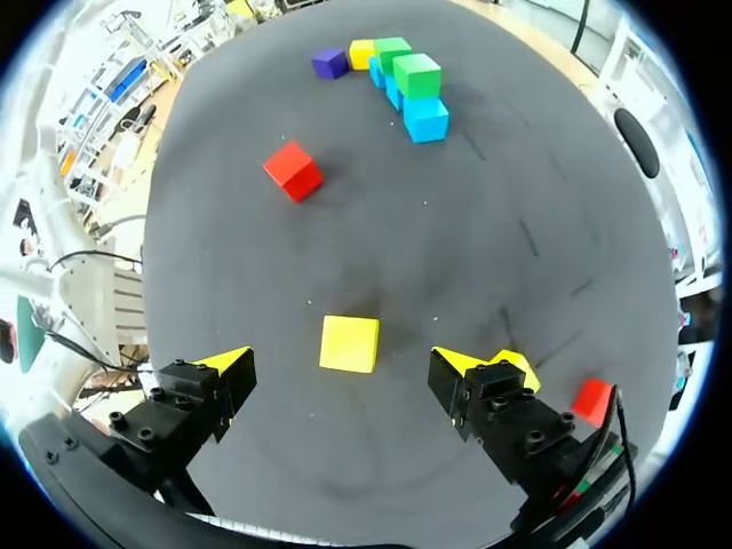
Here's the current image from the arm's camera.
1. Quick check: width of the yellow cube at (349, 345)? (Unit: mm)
30 millimeters.
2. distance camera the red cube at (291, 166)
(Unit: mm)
160 millimeters.
